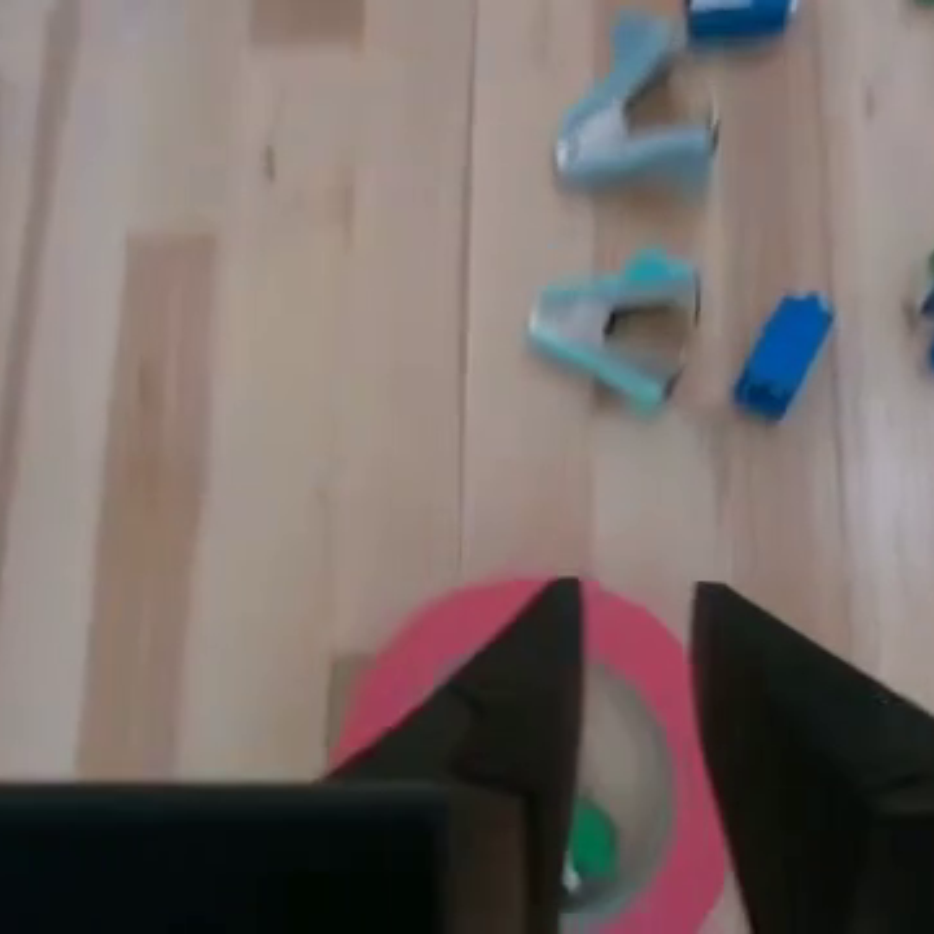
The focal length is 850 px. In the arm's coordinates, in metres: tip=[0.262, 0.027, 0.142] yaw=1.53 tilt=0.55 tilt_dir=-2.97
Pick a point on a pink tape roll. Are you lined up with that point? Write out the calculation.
Pink tape roll: at (457, 623)
Going straight down, the gripper lands at: (654, 619)
Error right in the picture ≈ -0.058 m
Error up in the picture ≈ -0.001 m
Picture right, in the arm's axes = (cos(yaw), sin(yaw)) = (cos(1.53), sin(1.53)) = (0.041, 0.999)
Picture up, in the arm's axes = (-sin(yaw), cos(yaw)) = (-0.999, 0.041)
Move = error right · picture right + error up · picture up = -0.058 · (0.041, 0.999) + (-0.001) · (-0.999, 0.041) = (-0.001, -0.058) m
New position = tip + move = (0.262, 0.027) + (-0.001, -0.058) = (0.261, -0.031) m
Length of the move = √((-0.001)² + (-0.058)²) = 0.058 m
Lined up (within 0.02 m)? 0.058 ≥ 0.02, so no
